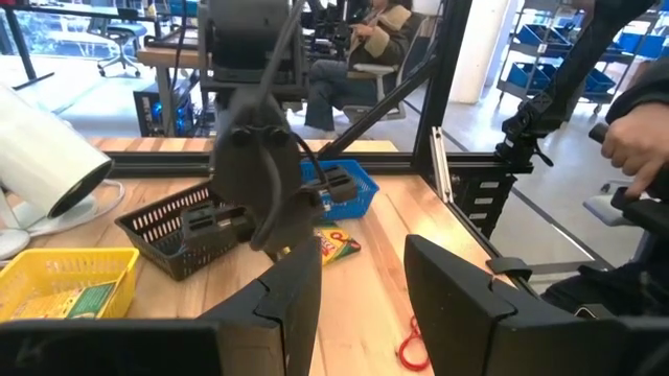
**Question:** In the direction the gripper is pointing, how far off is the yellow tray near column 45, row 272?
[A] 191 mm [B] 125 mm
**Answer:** [A] 191 mm

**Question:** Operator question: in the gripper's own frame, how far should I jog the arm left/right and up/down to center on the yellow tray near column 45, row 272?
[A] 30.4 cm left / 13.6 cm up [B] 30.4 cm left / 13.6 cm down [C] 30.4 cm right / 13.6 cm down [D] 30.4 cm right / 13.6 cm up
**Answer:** [B] 30.4 cm left / 13.6 cm down

